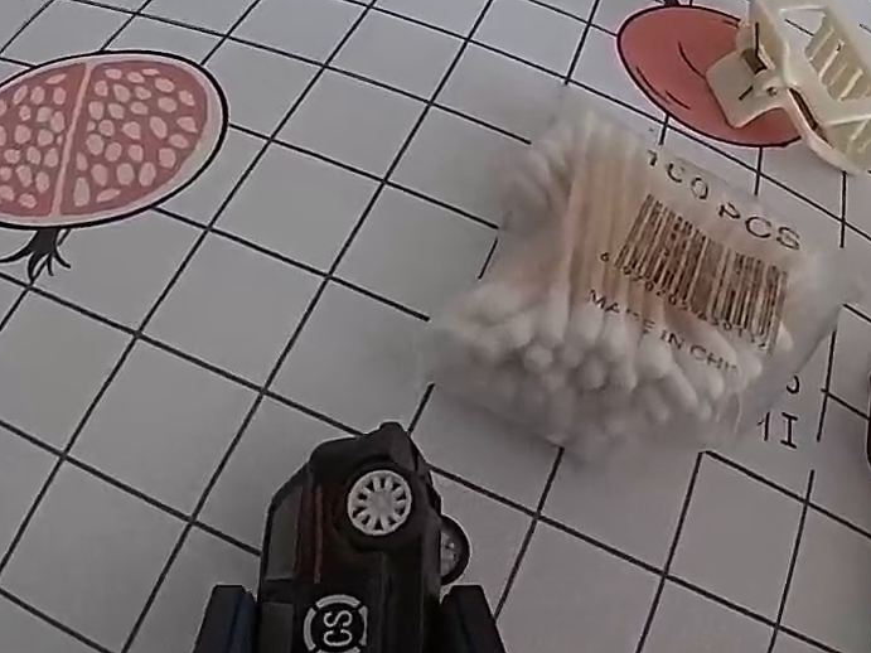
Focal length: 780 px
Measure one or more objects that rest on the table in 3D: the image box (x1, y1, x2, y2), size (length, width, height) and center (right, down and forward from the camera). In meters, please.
- cotton swab pack: [430, 112, 846, 451], [0.072, 0.068, 0.037], [0.042, -0.004, 0.149] m

